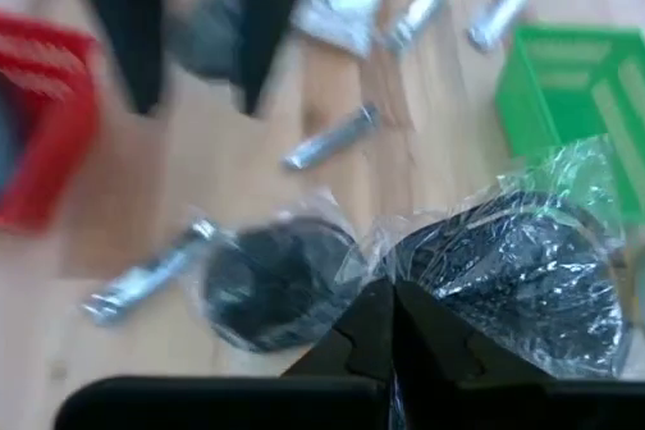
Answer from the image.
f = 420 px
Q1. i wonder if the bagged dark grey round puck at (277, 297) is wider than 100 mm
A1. No

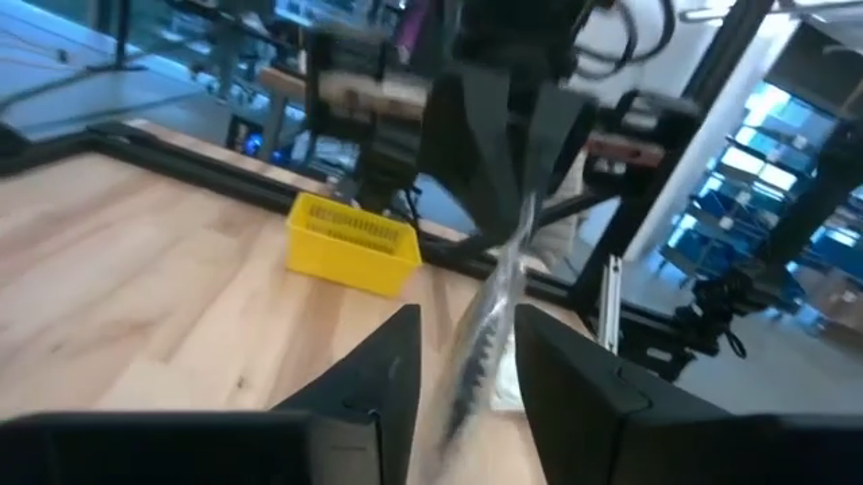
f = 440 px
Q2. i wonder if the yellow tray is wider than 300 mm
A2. No

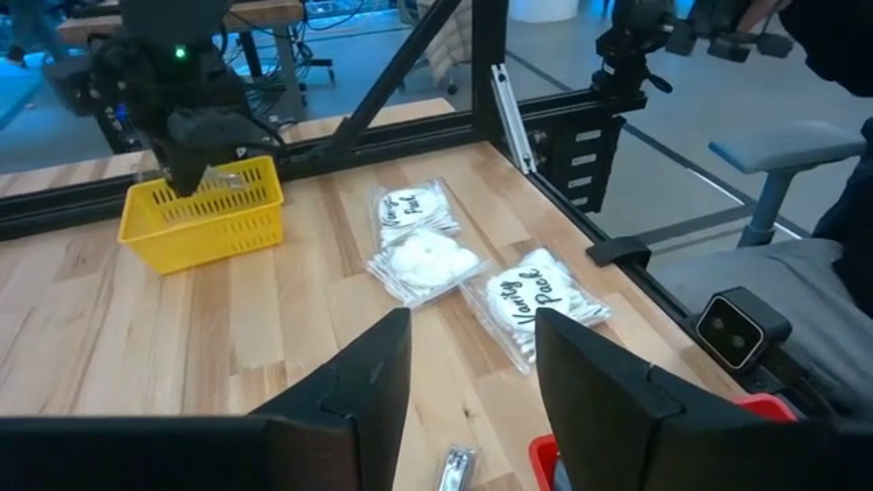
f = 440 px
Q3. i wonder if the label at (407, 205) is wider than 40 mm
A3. Yes

